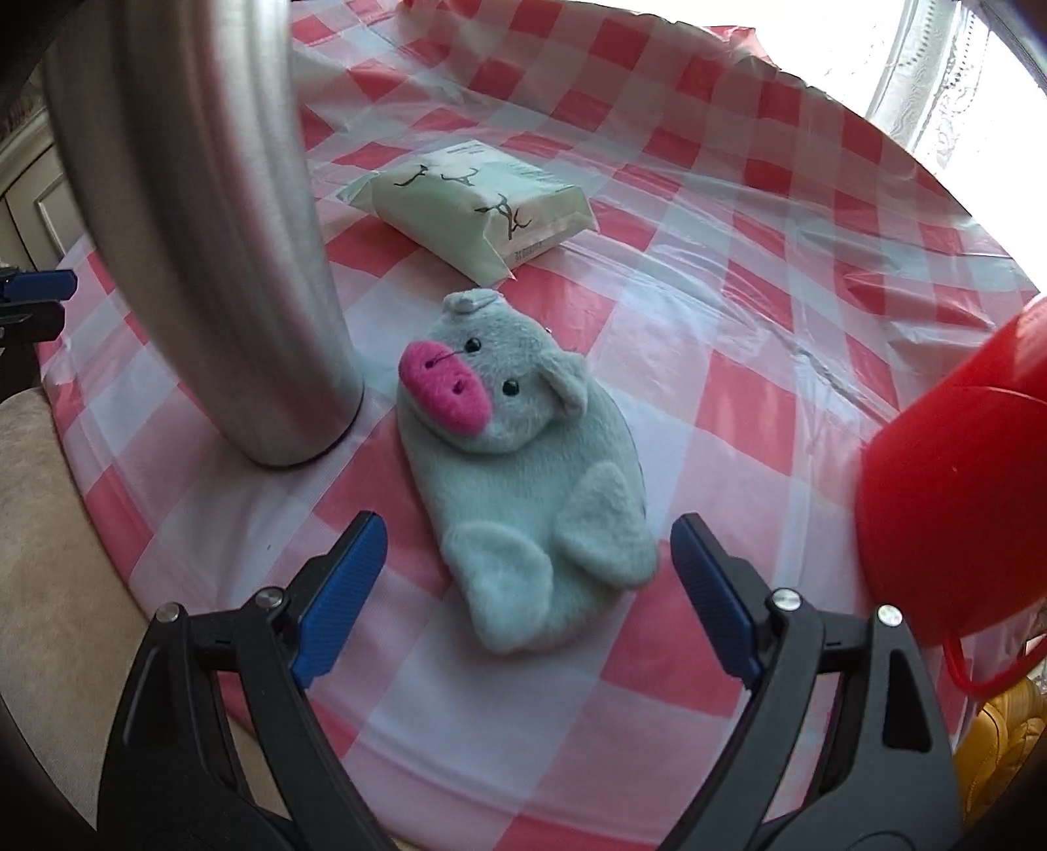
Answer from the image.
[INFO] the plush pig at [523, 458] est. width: 7 centimeters
